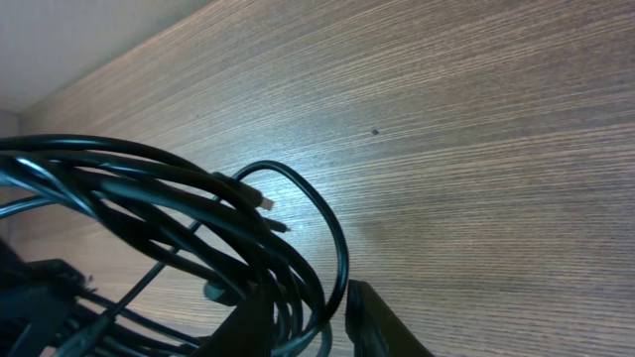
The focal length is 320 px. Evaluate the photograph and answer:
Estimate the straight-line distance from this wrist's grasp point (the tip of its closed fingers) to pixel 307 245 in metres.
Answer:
0.20

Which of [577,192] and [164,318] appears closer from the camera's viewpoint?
[577,192]

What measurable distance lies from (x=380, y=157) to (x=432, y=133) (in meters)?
0.04

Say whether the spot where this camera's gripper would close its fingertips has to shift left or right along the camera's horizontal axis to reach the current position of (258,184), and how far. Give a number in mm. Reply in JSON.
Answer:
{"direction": "left", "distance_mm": 56}

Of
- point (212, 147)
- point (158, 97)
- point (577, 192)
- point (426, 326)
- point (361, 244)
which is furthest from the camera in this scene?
point (158, 97)

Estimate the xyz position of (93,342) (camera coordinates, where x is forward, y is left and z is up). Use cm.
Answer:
(13.0, 9.0, -6.7)

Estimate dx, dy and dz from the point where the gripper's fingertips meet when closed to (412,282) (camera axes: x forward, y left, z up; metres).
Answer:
(0.144, -0.073, -0.043)

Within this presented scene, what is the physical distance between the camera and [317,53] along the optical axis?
12.03 inches

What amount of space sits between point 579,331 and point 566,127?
12.4 cm

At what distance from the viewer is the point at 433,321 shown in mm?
229

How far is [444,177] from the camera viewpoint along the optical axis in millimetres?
236

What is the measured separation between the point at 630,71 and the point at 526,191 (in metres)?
0.09

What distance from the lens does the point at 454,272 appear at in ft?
0.74

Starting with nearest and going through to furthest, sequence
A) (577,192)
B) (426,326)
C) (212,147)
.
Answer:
(577,192)
(426,326)
(212,147)

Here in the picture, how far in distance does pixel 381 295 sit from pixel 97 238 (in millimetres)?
434

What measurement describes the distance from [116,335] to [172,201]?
0.09m

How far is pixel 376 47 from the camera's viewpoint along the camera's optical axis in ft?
0.90

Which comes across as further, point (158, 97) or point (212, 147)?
point (158, 97)

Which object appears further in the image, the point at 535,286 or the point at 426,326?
the point at 426,326

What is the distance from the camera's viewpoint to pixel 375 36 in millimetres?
276

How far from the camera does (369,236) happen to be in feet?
0.85

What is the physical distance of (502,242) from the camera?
212 mm

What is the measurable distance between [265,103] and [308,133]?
6.5cm

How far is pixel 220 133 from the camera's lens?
36.2 cm

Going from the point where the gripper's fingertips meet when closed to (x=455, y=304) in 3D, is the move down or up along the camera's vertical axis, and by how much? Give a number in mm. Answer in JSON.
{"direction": "down", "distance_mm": 54}

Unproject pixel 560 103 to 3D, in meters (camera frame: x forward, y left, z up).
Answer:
(0.205, -0.158, 0.048)

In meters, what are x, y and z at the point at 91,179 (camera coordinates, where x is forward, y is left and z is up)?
(0.089, 0.062, -0.001)
